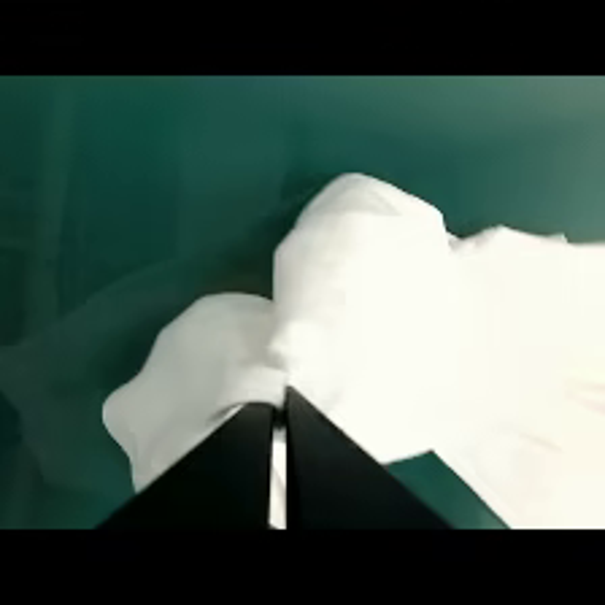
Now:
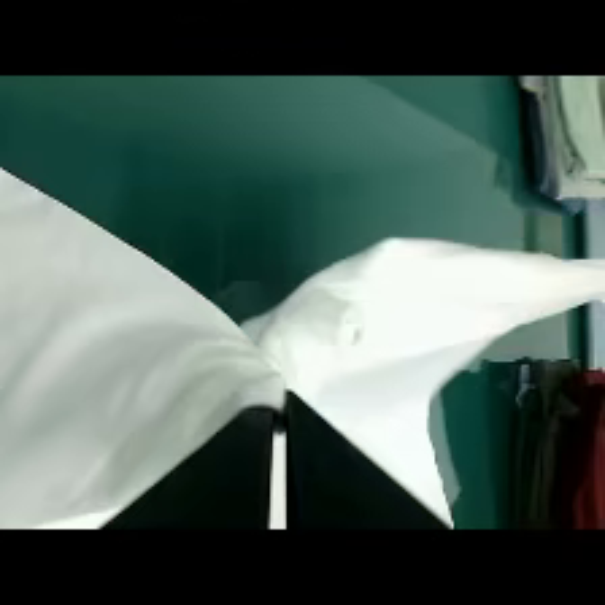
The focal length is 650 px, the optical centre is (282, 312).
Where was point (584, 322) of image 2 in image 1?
out of view
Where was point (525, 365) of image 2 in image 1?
out of view
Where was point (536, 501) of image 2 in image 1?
out of view
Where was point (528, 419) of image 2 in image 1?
out of view
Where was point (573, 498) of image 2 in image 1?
out of view
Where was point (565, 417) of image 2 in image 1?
out of view
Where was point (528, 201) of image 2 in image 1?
out of view
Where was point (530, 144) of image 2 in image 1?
out of view
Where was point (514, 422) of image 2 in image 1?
out of view
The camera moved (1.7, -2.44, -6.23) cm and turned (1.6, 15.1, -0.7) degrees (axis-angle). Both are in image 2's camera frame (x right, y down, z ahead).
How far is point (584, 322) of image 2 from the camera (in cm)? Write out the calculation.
Match in image 1: out of view, so can't triangulate
Estimated depth ≈ 125.8 cm
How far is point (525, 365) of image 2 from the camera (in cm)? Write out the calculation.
Match in image 1: out of view, so can't triangulate
Estimated depth ≈ 100.6 cm
